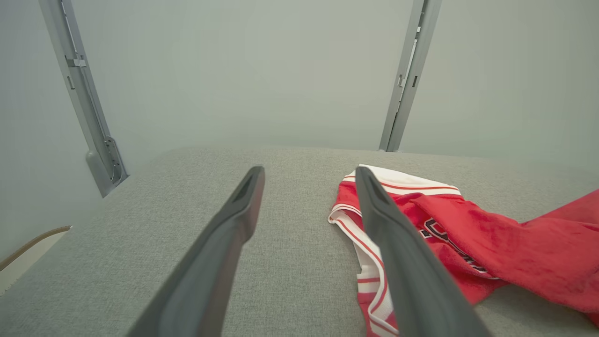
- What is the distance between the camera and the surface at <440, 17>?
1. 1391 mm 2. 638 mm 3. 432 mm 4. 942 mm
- 2
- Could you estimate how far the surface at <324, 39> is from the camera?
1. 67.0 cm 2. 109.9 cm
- 1
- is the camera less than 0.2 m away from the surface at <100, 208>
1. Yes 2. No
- 2
